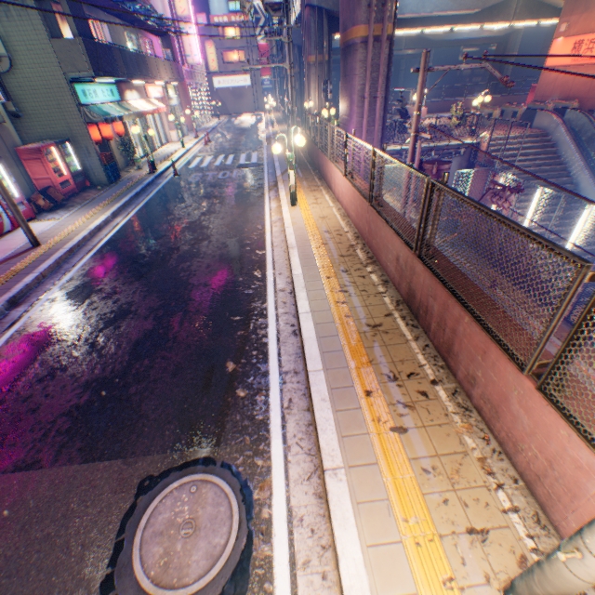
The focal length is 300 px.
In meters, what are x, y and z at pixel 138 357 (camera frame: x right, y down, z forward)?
(-2.72, 1.03, 5.11)

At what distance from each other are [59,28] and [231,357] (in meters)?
16.7

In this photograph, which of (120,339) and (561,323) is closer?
(120,339)

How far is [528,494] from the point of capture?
9.53 ft

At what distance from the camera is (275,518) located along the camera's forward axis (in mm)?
3082

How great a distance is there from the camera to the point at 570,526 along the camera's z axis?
98.6 inches

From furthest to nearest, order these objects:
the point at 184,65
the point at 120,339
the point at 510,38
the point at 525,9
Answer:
the point at 510,38 → the point at 184,65 → the point at 525,9 → the point at 120,339

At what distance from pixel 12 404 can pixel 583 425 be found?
684 centimetres

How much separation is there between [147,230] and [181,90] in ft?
92.4

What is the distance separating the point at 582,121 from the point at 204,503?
86.1ft

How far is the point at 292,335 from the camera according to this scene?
17.4 feet

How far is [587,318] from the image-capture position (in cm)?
215

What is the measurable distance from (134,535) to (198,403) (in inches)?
61.7

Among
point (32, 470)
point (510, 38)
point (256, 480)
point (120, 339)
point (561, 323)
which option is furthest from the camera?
point (510, 38)

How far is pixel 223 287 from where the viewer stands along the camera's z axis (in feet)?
22.1

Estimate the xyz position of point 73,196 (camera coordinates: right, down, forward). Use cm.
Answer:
(-999, -451, 1329)

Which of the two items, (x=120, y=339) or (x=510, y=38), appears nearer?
(x=120, y=339)

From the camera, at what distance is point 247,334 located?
5.42 m

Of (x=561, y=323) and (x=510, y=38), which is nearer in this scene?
(x=561, y=323)

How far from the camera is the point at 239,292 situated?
6.55 meters

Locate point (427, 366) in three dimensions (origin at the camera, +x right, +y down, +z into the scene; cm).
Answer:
(187, 100, 430)

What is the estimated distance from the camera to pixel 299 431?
382cm

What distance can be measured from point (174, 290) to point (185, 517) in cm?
469
